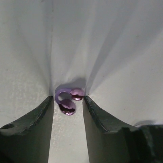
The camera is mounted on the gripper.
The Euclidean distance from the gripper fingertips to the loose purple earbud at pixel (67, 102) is 0.4 cm.
